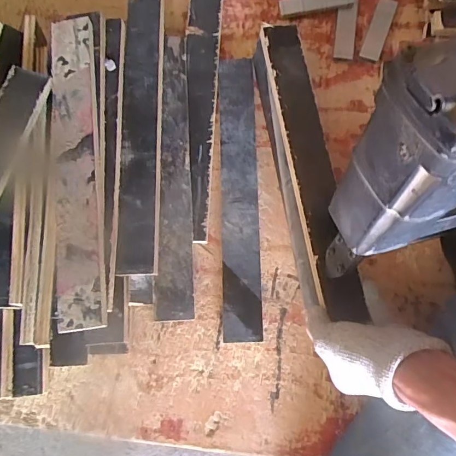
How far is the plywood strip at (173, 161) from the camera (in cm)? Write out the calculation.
Opposite edges: (175, 37), (175, 321)
Physical span ≈ 34.2 cm
Span in the image = 321 − 37 = 284 px
Focal length ≈ 400 px
Distance = focal length × physical span ÷ span in the image = 400 × 34.2 ÷ 284 = 48.2 cm
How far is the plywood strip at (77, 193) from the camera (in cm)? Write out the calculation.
Opposite edges: (77, 17), (79, 330)
Physical span ≈ 34.3 cm
Span in the image = √((79 − 77)² + (330 − 17)²) = 313 px
Distance = focal length × physical span ÷ span in the image = 400 × 34.3 ÷ 313 = 43.8 cm
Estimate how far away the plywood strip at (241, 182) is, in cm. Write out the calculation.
Opposite edges: (236, 58), (243, 342)
Physical span ≈ 35.2 cm
Span in the image = √((243 − 236)² + (342 − 58)²) = 284 px
Distance = focal length × physical span ÷ span in the image = 400 × 35.2 ÷ 284 = 49.6 cm
